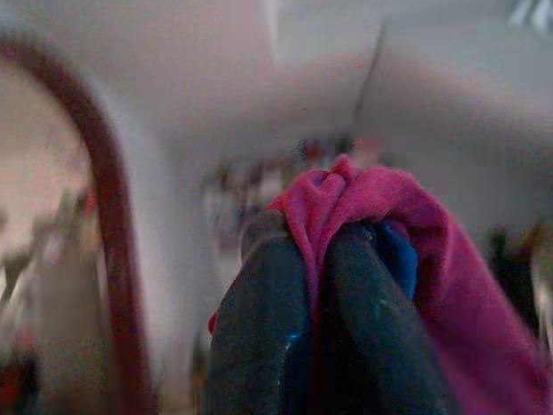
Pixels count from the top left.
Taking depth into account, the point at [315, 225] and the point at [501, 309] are 6.1 cm apart.
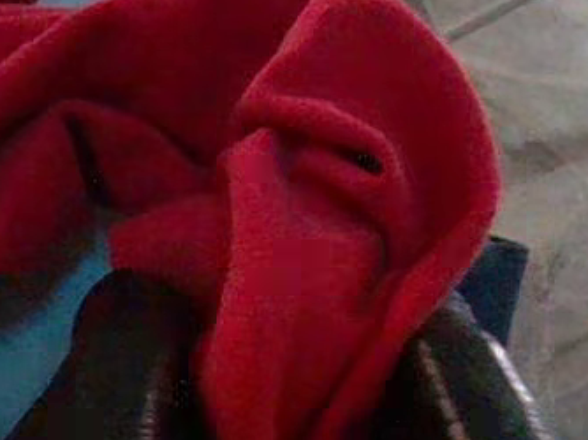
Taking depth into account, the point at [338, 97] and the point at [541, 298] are 78.0 cm apart.
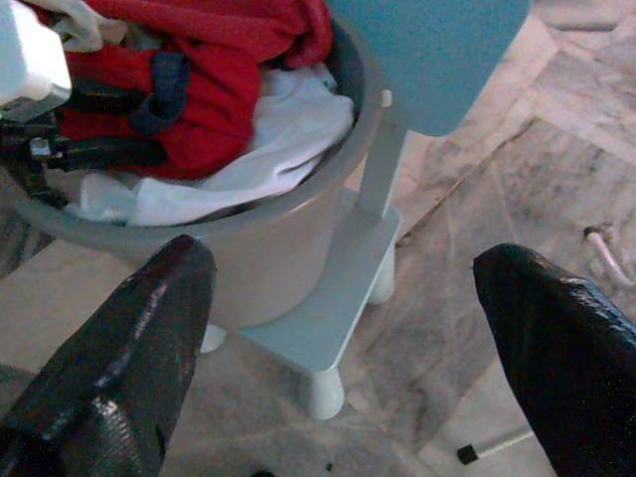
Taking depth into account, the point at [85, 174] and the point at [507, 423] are 78.5 cm apart.
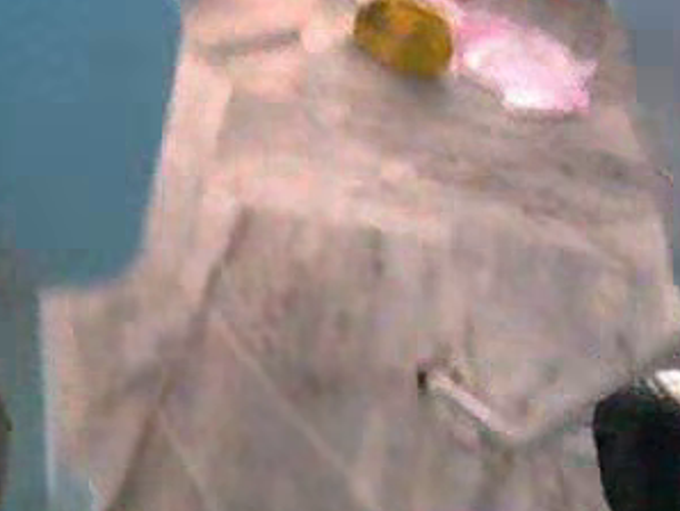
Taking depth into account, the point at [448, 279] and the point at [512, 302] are 9.0 cm apart.
